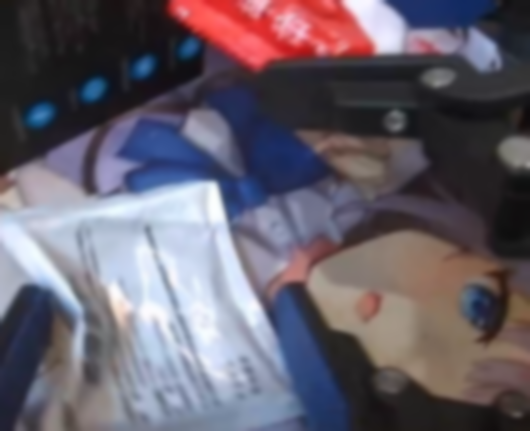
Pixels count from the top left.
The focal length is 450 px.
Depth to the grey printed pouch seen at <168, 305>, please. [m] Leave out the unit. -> 0.121
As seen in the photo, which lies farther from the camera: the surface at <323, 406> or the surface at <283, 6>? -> surface at <283, 6>
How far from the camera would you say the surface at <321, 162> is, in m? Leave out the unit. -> 0.169
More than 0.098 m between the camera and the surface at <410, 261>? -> yes
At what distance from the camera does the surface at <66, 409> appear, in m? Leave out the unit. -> 0.100
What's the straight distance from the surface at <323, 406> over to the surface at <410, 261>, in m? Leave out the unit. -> 0.078
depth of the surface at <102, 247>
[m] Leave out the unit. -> 0.124
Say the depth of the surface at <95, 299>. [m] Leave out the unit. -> 0.117
